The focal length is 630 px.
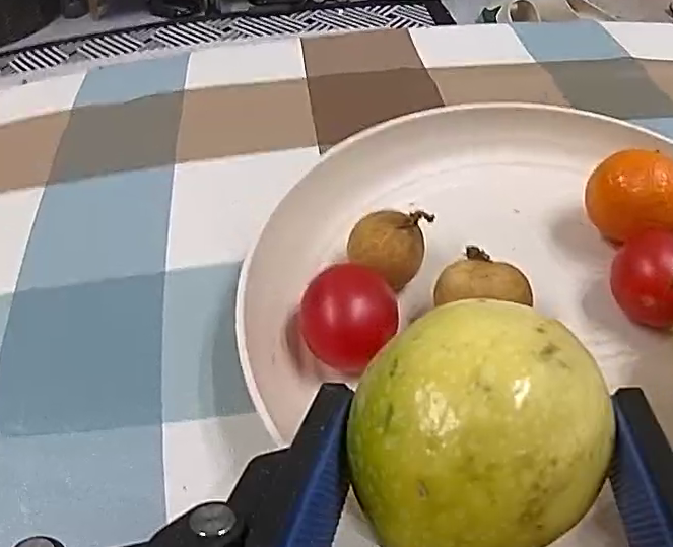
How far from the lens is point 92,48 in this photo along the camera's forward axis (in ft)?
4.478

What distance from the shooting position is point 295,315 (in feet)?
0.647

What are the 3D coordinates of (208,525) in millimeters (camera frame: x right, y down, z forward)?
(-20, 35, 83)

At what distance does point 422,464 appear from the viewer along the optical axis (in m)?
0.093

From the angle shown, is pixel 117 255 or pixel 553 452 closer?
pixel 553 452

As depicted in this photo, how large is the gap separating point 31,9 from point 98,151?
1484 mm

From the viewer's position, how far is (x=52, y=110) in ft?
1.029

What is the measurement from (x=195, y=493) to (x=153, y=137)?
0.180 meters

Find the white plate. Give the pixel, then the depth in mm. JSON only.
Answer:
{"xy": [498, 173], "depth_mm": 246}

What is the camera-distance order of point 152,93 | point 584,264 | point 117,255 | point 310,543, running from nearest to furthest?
point 310,543
point 584,264
point 117,255
point 152,93

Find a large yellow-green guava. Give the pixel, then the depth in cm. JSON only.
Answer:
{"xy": [483, 436], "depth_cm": 9.1}

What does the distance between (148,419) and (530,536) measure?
0.425ft

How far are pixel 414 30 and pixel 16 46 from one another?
58.25 inches

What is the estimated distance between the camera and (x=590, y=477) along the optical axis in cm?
9.5

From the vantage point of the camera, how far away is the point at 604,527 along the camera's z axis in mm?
147

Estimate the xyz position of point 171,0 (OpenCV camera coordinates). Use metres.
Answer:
(-0.450, -0.673, 1.447)

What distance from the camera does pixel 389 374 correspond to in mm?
103

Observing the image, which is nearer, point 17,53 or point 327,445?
point 327,445

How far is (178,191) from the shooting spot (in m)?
0.260
